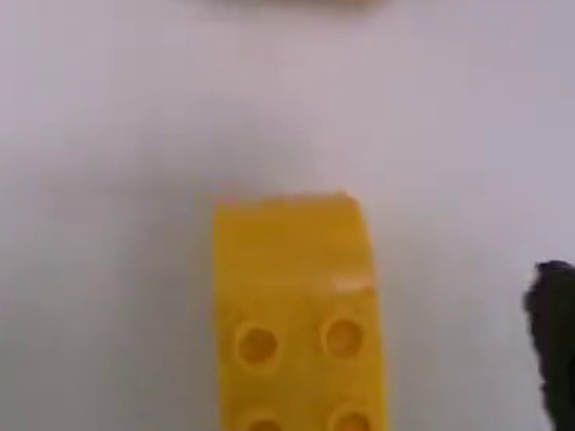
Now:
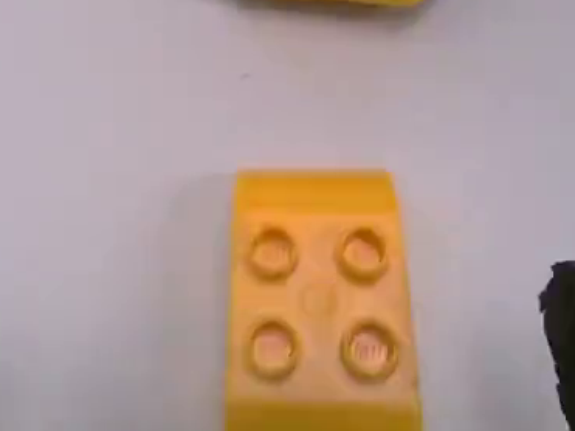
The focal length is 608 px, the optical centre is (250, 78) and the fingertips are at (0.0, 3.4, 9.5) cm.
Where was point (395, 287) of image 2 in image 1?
[372, 357]
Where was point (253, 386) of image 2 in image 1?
out of view
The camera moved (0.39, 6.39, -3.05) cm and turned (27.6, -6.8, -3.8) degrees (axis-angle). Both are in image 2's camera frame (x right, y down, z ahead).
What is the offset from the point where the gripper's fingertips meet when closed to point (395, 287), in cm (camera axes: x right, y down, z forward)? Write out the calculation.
Same point in image 1: (372, 357)
Lens distortion: small
Corrected for the turn = (372, 357) rotated by (-27.6, 6.8, 3.8) degrees = (491, 908)
Shift in y = 908 - 287 = 621 px
Pixels from centre = 908 - 78 = 830 px
Depth = (focal length * move down - pixels from centre * move ahead) / shift = (608 * 6.39 - 830 * (-3.05)) / 621 = (3885.12 - (-2531.5)) / 621 = 6416.62 / 621 = 10.3 cm
Right of the camera = (x - centre x) * depth / focal length = (395 - 250) * 10.3 / 608 = 2.5 cm
Down from the camera = (y - centre y) * depth / focal length = (287 - 78) * 10.3 / 608 = 3.5 cm
From the fingertips = (right, down, depth) - fingertips = (2.5, 3.5, 10.3) - (0.0, 3.4, 9.5) = (2.5, 0.1, 0.8) cm
Between the fingers? maybe
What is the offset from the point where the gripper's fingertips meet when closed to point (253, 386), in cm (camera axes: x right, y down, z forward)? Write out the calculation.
Same point in image 1: out of view, so can't triangulate
Depth by eye ≈ 9.5 cm
Right of the camera = (x - centre x) * depth / focal length = (253 - 250) * 9.5 / 608 = 0.0 cm
Down from the camera = (y - centre y) * depth / focal length = (386 - 78) * 9.5 / 608 = 4.8 cm
From the fingertips = (right, down, depth) - fingertips = (0.0, 4.8, 9.5) - (0.0, 3.4, 9.5) = (0.0, 1.4, 0.0) cm
Between the fingers? maybe
